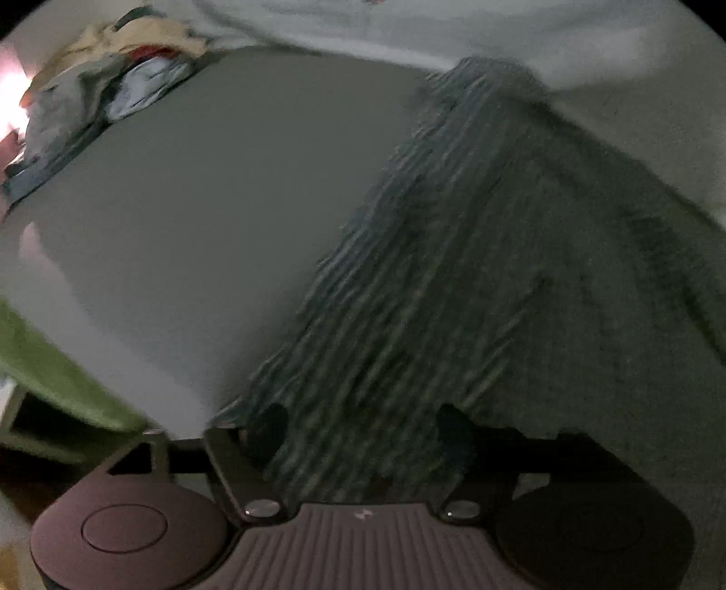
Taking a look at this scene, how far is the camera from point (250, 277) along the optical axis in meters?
0.274

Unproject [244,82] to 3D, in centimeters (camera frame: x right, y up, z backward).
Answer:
(-21.3, 42.7, -46.6)

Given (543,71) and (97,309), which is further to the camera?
(543,71)

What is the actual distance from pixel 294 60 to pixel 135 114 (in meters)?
0.318

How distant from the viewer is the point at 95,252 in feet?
0.929

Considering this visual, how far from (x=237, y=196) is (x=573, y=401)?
1.175 feet

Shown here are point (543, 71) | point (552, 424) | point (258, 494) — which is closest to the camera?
point (258, 494)

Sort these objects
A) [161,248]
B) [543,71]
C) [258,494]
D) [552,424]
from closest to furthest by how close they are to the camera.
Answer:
1. [258,494]
2. [552,424]
3. [161,248]
4. [543,71]

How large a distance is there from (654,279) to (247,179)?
18.00 inches

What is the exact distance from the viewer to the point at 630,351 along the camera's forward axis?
239 millimetres

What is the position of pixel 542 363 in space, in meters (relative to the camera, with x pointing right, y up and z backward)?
(0.130, -0.027, -0.232)

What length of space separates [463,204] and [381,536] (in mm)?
303

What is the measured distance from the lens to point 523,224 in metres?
0.293

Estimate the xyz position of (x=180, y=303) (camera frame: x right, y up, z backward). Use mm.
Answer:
(-155, 20, -259)

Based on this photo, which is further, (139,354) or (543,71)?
(543,71)

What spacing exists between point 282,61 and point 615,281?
0.670 m

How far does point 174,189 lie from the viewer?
0.330 meters

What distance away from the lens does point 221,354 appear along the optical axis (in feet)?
0.783

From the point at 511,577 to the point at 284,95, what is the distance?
577 mm

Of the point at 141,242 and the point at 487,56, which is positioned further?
the point at 487,56

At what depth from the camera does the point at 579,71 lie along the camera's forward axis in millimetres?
374

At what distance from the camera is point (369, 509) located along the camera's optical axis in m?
0.061

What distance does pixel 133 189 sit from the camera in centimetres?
33.2
